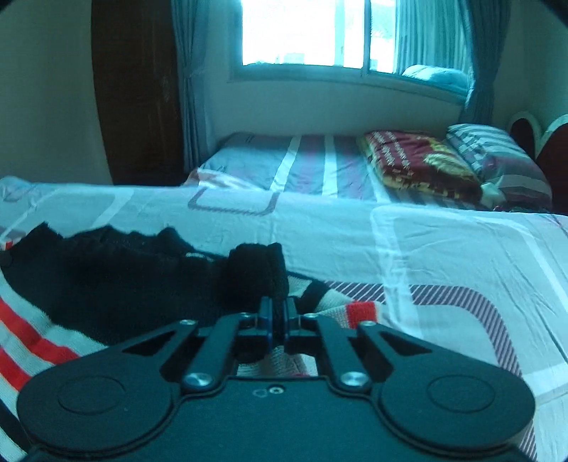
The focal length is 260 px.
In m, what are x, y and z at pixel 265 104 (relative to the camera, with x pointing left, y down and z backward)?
(0.088, -0.871, -1.501)

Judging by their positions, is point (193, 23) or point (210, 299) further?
point (193, 23)

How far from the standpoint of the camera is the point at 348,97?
1.43m

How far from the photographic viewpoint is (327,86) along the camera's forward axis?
4.616 ft

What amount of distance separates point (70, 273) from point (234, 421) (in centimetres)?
25.2

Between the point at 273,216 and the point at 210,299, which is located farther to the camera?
the point at 273,216

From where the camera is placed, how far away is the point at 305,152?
1.34m

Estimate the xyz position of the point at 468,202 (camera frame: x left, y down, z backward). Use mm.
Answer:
(-835, -178, -936)

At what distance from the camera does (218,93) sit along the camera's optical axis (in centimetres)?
146.9

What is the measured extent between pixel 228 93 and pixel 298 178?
892 mm

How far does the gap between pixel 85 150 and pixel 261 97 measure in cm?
141.5

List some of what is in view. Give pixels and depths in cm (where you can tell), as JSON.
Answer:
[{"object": "dark wardrobe", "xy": [138, 89], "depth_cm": 144.2}, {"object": "window", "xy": [319, 32]}, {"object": "bed sheet", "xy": [443, 256], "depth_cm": 23.6}]

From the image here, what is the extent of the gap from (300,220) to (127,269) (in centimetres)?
18.2

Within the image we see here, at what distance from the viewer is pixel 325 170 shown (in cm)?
113.3

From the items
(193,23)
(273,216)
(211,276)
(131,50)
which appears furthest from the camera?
(131,50)

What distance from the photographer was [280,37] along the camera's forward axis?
1336 millimetres

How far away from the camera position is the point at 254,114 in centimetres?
154.4

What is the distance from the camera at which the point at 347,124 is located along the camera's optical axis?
1.52 m
